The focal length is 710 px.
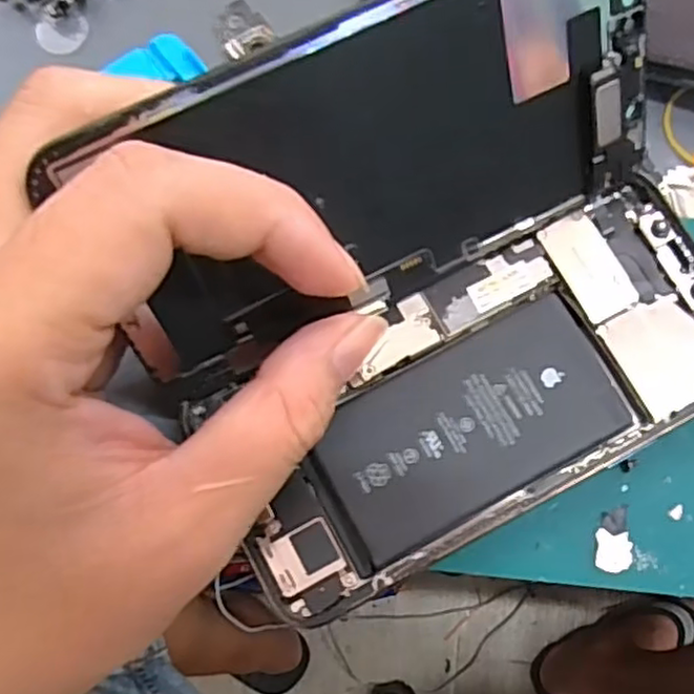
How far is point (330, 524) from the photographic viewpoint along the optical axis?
0.583 ft

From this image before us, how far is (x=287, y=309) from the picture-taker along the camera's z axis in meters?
0.183

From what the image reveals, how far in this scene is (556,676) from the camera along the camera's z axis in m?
0.771

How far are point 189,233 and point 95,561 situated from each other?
0.220ft

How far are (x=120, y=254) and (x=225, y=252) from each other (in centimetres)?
2.3

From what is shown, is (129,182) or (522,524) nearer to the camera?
(129,182)

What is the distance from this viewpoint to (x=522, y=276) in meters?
0.196

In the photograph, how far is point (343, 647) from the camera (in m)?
0.848

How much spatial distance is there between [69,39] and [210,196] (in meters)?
0.146

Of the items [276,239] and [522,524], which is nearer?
[276,239]

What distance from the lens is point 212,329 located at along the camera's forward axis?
0.598 ft

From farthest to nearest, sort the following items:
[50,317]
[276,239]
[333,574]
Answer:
[333,574] → [276,239] → [50,317]

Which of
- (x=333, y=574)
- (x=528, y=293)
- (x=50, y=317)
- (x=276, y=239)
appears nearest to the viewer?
(x=50, y=317)

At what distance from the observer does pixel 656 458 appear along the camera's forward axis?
0.184m

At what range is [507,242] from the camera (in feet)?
0.650

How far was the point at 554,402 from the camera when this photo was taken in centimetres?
18.4

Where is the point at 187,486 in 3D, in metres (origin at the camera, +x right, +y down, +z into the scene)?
(-0.034, 0.030, 0.153)

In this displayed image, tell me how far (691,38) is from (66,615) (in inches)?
9.22

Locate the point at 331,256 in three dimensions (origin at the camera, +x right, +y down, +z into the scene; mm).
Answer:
(-3, -19, 158)

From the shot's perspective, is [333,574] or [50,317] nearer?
[50,317]

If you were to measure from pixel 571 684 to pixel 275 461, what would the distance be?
73.4 centimetres

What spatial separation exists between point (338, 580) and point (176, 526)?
47mm

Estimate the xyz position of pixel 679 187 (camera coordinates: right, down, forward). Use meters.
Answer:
(0.105, -0.050, 0.224)
